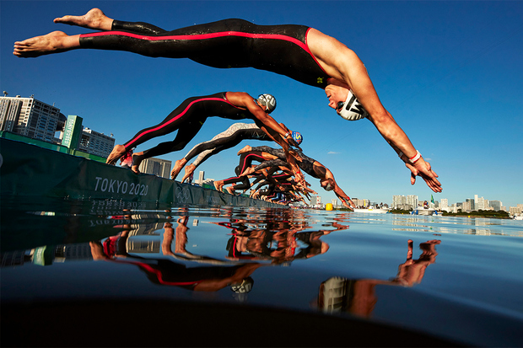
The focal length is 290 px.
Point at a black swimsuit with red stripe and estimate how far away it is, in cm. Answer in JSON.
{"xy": [220, 45], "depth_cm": 125.1}
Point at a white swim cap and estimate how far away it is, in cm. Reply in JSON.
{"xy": [352, 109], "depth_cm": 129.3}
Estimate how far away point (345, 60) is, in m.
1.132
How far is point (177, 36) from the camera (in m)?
1.220
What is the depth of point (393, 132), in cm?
111.6
